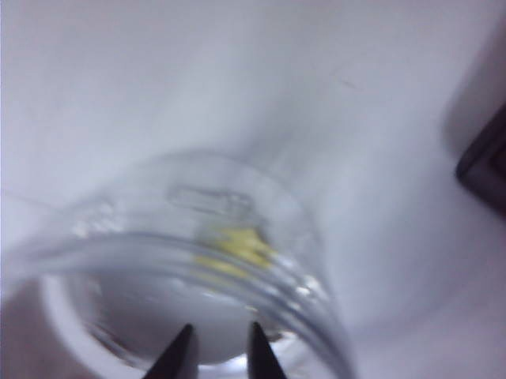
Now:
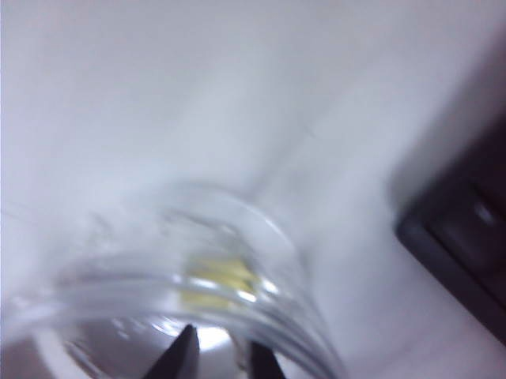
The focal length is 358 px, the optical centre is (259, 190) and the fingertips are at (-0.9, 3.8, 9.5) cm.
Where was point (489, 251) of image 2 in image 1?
out of view
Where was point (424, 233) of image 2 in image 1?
[488, 169]
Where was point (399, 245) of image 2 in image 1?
[458, 187]
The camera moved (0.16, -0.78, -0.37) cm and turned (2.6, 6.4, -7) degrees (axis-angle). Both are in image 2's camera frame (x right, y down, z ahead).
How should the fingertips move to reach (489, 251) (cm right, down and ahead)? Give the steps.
Same point in image 1: out of view, so can't triangulate
Depth by eye: about 11.9 cm
Right of the camera = (x - centre x) * depth / focal length = (489 - 259) * 11.9 / 358 = 7.6 cm
Down from the camera = (y - centre y) * depth / focal length = (251 - 190) * 11.9 / 358 = 2.0 cm
From the fingertips = (right, down, depth) - fingertips = (7.6, 2.0, 11.9) - (-0.9, 3.8, 9.5) = (8.5, -1.8, 2.4) cm
Would closing now pinch that exact spot? no
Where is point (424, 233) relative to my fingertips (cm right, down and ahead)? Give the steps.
Same point in image 1: (488, 169)
Lens distortion: small
Without the rotation = (488, 169) rotated by (-2.6, -6.4, 7) degrees = (435, 210)
Parallax in y = 210 - 233 = -23 px
Pixels from centre = 210 - 190 = 20 px
Depth = (focal length * move down - pixels from centre * move ahead) / parallax = (358 * (-0.78) - 20 * (-0.37)) / (-23) = (-279.24 - (-7.4)) / (-23) = -271.84 / (-23) = 11.8 cm
Right of the camera = (x - centre x) * depth / focal length = (424 - 259) * 11.8 / 358 = 5.4 cm
Down from the camera = (y - centre y) * depth / focal length = (233 - 190) * 11.8 / 358 = 1.4 cm
From the fingertips = (right, down, depth) - fingertips = (5.4, 1.4, 11.8) - (-0.9, 3.8, 9.5) = (6.3, -2.4, 2.3) cm
Would closing now pinch that exact spot? no
